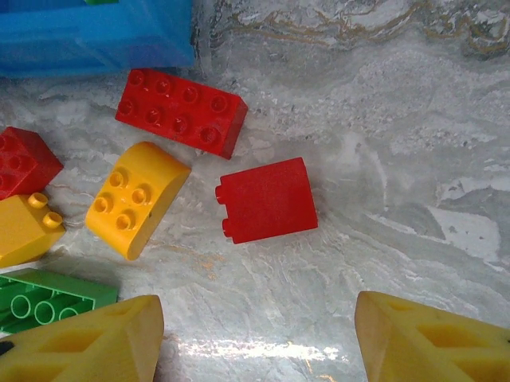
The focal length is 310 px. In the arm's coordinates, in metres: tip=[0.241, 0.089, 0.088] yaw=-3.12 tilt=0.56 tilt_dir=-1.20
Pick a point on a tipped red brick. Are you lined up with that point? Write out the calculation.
Tipped red brick: at (267, 200)
Going straight down, the gripper lands at: (288, 267)
Gap right in the picture ≈ -0.005 m
Gap up in the picture ≈ 0.035 m
Picture right, in the arm's axes = (cos(yaw), sin(yaw)) = (cos(-3.12), sin(-3.12)) = (-1.000, -0.022)
Picture up, in the arm's axes = (-sin(yaw), cos(yaw)) = (0.022, -1.000)
Move = gap right × picture right + gap up × picture up = -0.005 × (-1.000, -0.022) + 0.035 × (0.022, -1.000) = (0.006, -0.035) m
Goal = tip + move = (0.241, 0.089) + (0.006, -0.035) = (0.247, 0.054) m
Length of the move = √(0.006² + (-0.035)²) = 0.036 m
Lined up (within 0.02 m)? 0.036 ≥ 0.02, so no
